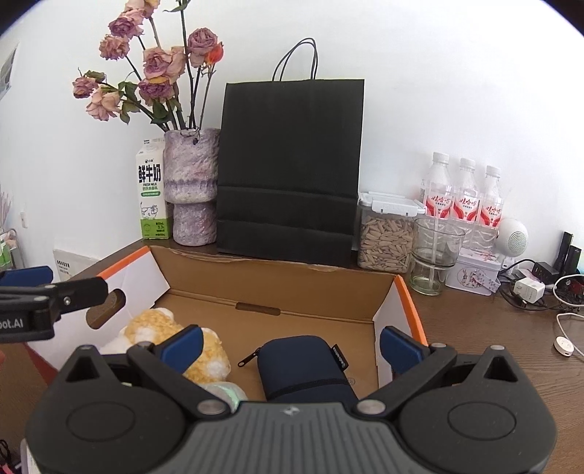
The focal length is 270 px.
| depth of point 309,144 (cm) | 40.9 |
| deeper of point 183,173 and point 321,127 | point 183,173 |
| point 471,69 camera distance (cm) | 35.6 |
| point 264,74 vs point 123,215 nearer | point 264,74 |
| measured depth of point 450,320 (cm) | 32.9 |
